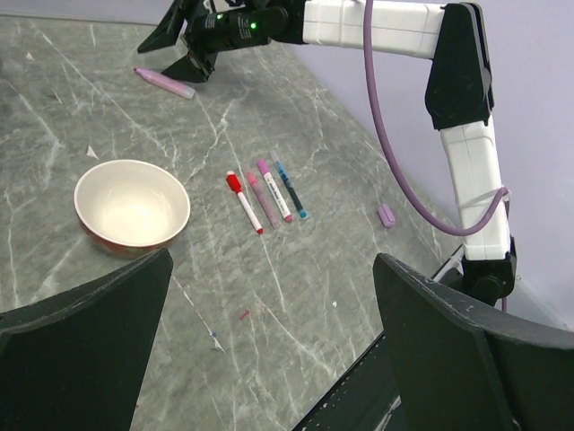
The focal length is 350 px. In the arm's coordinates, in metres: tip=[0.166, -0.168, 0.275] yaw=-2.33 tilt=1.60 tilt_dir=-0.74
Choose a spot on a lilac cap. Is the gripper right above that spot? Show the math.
Lilac cap: pixel (264, 170)
Spot straight below the gripper: (154, 403)
Gap right in the picture ≈ 0.084 m
Gap up in the picture ≈ 0.358 m
Picture right, in the arm's axes = (cos(yaw), sin(yaw)) = (cos(-2.33), sin(-2.33)) = (-0.688, -0.725)
Picture up, in the arm's axes = (-sin(yaw), cos(yaw)) = (0.725, -0.688)
Move = gap right · picture right + gap up · picture up = 0.084 · (-0.688, -0.725) + 0.358 · (0.725, -0.688) = (0.202, -0.307) m
Goal = tip + move = (0.166, -0.168) + (0.202, -0.307) = (0.368, -0.475) m
Distance to move = √(0.202² + (-0.307)²) = 0.367 m
Lined up (within 0.02 m)? 0.367 ≥ 0.02, so no
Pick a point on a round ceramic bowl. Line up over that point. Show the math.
Round ceramic bowl: pixel (132, 206)
Spot straight below the gripper: (154, 403)
Gap right in the picture ≈ -0.082 m
Gap up in the picture ≈ 0.201 m
Picture right, in the arm's axes = (cos(yaw), sin(yaw)) = (cos(-2.33), sin(-2.33)) = (-0.688, -0.725)
Picture up, in the arm's axes = (-sin(yaw), cos(yaw)) = (0.725, -0.688)
Move = gap right · picture right + gap up · picture up = -0.082 · (-0.688, -0.725) + 0.201 · (0.725, -0.688) = (0.202, -0.079) m
Goal = tip + move = (0.166, -0.168) + (0.202, -0.079) = (0.368, -0.247) m
Distance to move = √(0.202² + (-0.079)²) = 0.217 m
Lined up already (within 0.02 m)? 0.217 ≥ 0.02, so no
